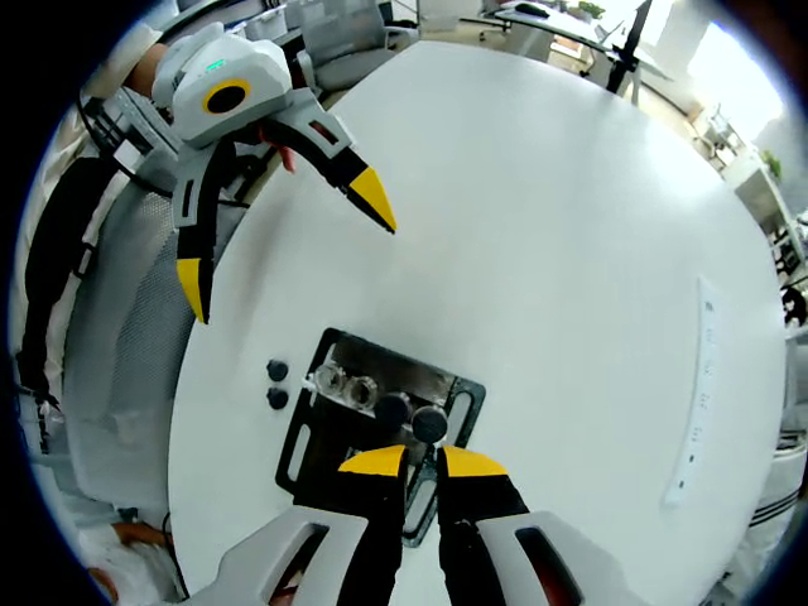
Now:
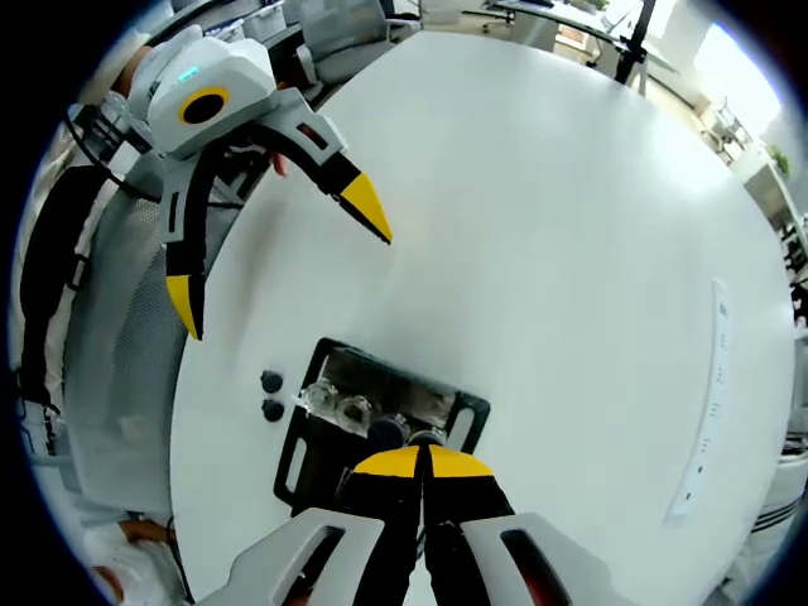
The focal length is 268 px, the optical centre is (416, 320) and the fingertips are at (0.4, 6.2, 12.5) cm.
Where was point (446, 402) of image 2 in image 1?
[446, 381]
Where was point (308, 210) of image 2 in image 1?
[314, 207]
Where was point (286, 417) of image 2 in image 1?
[291, 404]
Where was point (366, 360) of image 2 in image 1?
[370, 346]
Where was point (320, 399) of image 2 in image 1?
[327, 380]
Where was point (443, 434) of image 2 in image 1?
[444, 413]
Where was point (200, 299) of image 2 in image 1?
[208, 285]
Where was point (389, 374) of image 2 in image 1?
[393, 357]
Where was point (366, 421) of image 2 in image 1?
[372, 399]
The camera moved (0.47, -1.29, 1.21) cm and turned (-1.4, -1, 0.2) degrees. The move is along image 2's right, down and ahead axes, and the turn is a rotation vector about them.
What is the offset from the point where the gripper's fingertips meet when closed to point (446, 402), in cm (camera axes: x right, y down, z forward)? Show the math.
Match in image 1: (446, 381)
Lens distortion: small
Corrected for the turn = (446, 381) rotated by (1.4, 1, -0.2) degrees = (451, 374)
Disparity in y = 374 - 402 = -28 px
Pixels from centre = 374 - 320 = 54 px
Depth = (focal length * move down - pixels from centre * move ahead) / disparity = (268 * (-1.29) - 54 * 1.21) / (-28) = (-345.72 - 65.34) / (-28) = -411.06 / (-28) = 14.7 cm
Right of the camera ~ 1.7 cm
Down from the camera ~ 4.7 cm
Offset = (right, down, depth) - fingertips = (1.7, 4.7, 14.7) - (0.4, 6.2, 12.5) = (1.3, -1.5, 2.2) cm
Between the fingers? no
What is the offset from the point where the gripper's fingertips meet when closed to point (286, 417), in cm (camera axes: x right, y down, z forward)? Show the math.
Match in image 1: (291, 404)
Lens distortion: too large to triangulate
Depth ~ 19.2 cm
Right of the camera ~ -10.7 cm
Down from the camera ~ 8.0 cm
Offset = (right, down, depth) - fingertips = (-10.7, 8.0, 19.2) - (0.4, 6.2, 12.5) = (-11.1, 1.8, 6.7) cm
Between the fingers? no
